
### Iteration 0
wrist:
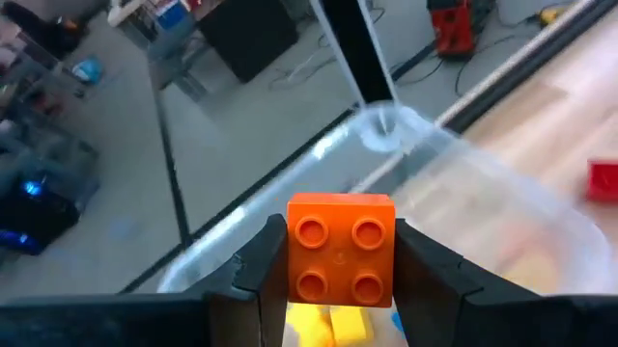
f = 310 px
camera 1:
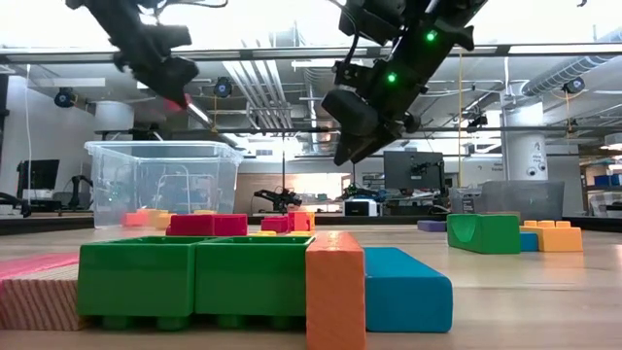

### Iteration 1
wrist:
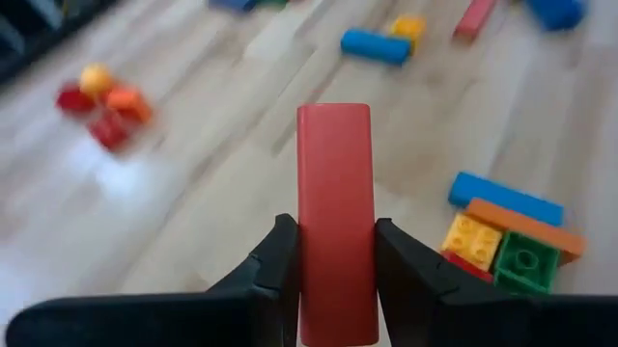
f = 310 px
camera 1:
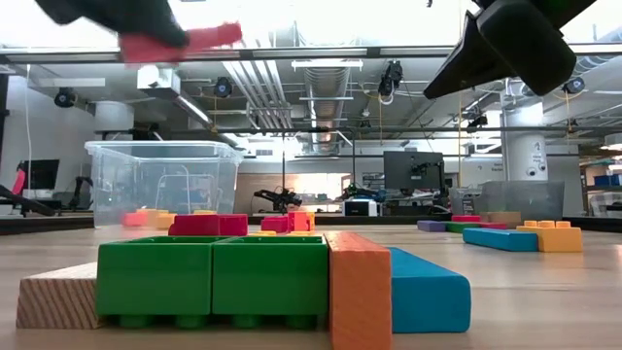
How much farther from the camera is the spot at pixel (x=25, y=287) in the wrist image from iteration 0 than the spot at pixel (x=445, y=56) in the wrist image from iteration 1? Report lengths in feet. 6.3
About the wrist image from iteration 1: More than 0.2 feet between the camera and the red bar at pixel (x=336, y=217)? yes
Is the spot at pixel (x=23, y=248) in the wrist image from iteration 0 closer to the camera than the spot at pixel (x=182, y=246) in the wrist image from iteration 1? no
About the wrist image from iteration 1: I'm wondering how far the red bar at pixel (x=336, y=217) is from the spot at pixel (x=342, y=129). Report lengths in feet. 0.1
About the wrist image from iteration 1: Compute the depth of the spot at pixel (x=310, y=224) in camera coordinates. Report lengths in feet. 0.3
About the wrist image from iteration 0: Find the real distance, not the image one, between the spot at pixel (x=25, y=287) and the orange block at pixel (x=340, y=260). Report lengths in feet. 10.3
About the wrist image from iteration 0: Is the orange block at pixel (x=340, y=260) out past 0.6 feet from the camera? no
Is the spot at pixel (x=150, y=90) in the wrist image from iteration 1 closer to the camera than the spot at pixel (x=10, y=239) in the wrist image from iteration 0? yes
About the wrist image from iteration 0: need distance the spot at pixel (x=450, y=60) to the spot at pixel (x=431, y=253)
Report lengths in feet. 5.8
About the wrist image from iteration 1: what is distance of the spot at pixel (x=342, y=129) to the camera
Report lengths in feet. 0.3
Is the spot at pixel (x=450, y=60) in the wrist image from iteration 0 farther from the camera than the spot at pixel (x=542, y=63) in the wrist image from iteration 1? yes
